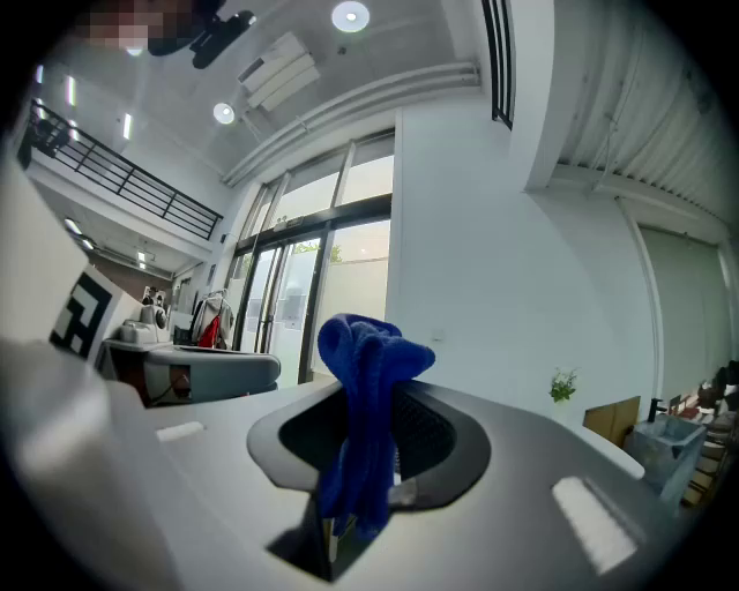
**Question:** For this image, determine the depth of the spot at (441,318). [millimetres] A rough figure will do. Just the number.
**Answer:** 1086

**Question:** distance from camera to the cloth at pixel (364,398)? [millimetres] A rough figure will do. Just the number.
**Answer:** 90

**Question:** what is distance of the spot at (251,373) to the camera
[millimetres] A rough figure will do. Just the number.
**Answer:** 113

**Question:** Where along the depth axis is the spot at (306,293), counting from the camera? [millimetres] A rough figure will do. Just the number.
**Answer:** 2024

